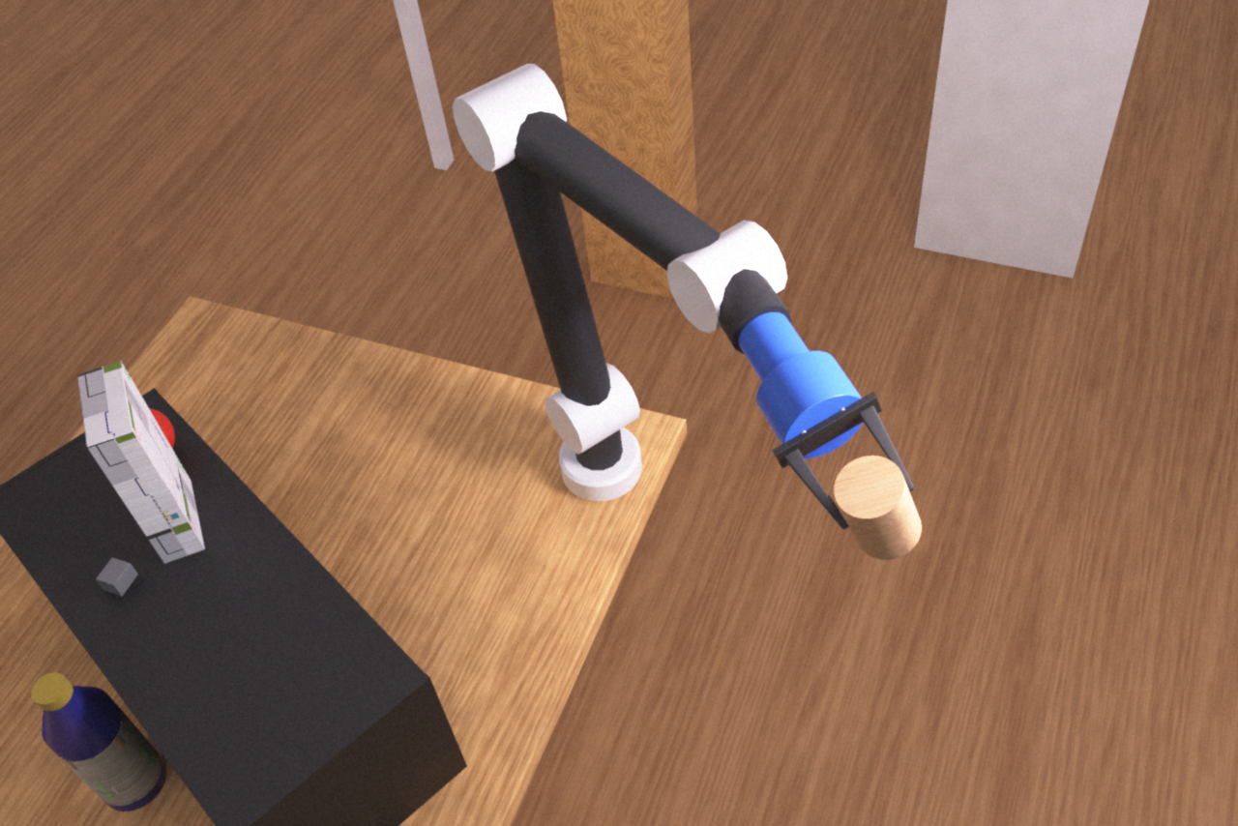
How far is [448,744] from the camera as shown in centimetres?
114.0

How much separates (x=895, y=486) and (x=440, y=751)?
1.710 feet

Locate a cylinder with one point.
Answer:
[877, 507]

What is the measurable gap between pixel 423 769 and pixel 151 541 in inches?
12.78

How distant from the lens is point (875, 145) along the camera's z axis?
2.817 meters

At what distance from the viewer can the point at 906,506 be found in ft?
2.855

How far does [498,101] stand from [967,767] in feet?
4.256

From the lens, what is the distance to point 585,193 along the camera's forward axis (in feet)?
3.491

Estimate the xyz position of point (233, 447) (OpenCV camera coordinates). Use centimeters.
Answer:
(-46.2, 4.1, 147.7)

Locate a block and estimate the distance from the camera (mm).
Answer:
(116, 576), 1125 mm

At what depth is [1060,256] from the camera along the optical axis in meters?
2.464

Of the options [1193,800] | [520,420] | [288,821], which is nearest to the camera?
[288,821]

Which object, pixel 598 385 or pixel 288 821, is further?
pixel 598 385

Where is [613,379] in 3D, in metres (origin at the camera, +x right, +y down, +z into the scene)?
(-0.006, -0.035, 1.302)

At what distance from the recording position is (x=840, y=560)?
6.941 feet

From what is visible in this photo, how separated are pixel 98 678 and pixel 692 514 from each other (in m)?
1.142

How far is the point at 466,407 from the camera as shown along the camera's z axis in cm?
148.7

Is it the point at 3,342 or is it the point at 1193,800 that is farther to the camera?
the point at 3,342

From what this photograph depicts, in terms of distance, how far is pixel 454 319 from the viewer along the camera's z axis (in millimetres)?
2568
